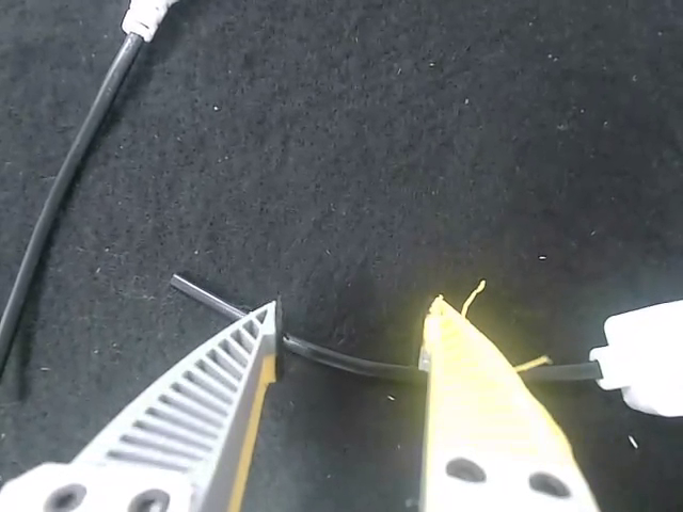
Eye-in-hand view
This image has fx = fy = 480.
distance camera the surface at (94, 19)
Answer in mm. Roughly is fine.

174 millimetres

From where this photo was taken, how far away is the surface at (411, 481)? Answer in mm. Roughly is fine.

140 millimetres

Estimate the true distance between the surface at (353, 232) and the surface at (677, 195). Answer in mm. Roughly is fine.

103 millimetres

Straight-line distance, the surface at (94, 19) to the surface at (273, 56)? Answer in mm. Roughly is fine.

67 millimetres

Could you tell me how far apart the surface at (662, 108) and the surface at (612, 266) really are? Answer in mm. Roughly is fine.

57 millimetres

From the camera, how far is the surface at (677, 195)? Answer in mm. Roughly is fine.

154 millimetres

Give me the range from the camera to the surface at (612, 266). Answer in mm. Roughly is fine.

150 millimetres

